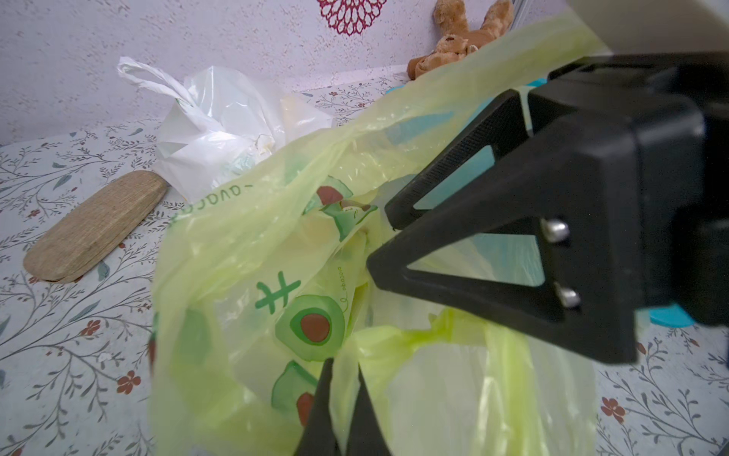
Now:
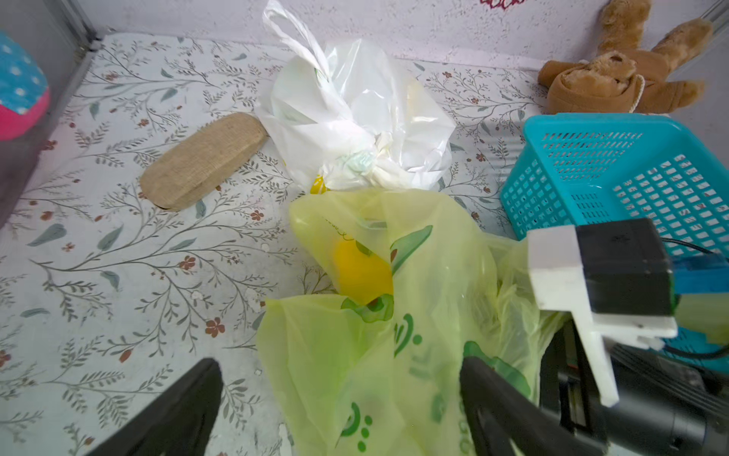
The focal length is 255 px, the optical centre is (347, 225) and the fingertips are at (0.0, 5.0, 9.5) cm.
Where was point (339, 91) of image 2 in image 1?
[207, 113]
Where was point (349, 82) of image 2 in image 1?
[214, 103]
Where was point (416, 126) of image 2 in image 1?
[299, 128]
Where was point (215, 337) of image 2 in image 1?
[129, 392]
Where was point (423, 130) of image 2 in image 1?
[307, 129]
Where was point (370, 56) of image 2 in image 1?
[229, 79]
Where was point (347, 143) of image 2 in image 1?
[223, 151]
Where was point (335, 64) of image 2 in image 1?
[197, 92]
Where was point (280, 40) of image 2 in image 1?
[138, 85]
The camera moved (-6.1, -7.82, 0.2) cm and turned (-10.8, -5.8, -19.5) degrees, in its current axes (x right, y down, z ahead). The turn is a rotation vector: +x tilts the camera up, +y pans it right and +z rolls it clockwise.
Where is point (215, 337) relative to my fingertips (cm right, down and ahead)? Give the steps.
Match in image 1: (129, 392)
Lens distortion: small
With the camera's turn undone = (129, 392) rotated by (10.8, 5.8, 19.5) degrees = (154, 257)
Shift in y = 257 − 337 = -80 px
Pixels from centre = 257 − 225 = 32 px
Depth = (focal length × move down − pixels from centre × move ahead) ÷ shift = (255 × (-7.82) − 32 × 0.2) ÷ (-80) = (-1994.1 − 6.4) ÷ (-80) = -2000.5 ÷ (-80) = 25.0 cm
Right of the camera ≈ -12.9 cm
Down from the camera ≈ 10.2 cm
From the fingertips = (right, down, depth) − fingertips = (-12.9, 10.2, 25.0) − (0.0, 5.0, 9.5) = (-12.9, 5.2, 15.5) cm
If I closed now, would that point be between the fingertips? no
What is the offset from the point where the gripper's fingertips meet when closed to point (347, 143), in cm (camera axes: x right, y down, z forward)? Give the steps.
Match in image 1: (223, 151)
Lens distortion: small
With the camera's turn undone = (223, 151) rotated by (10.8, 5.8, 19.5) degrees = (285, 64)
Shift in y = 64 − 143 = -79 px
Pixels from centre = 64 − 225 = -161 px
Depth = (focal length × move down − pixels from centre × move ahead) ÷ shift = (255 × (-7.82) − (-161) × 0.2) ÷ (-79) = (-1994.1 − (-32.2)) ÷ (-79) = -1961.9 ÷ (-79) = 24.8 cm
Right of the camera ≈ 0.0 cm
Down from the camera ≈ -7.5 cm
From the fingertips = (right, down, depth) − fingertips = (0.0, -7.5, 24.8) − (0.0, 5.0, 9.5) = (0.0, -12.5, 15.3) cm
If I closed now, would that point be between the fingertips? no
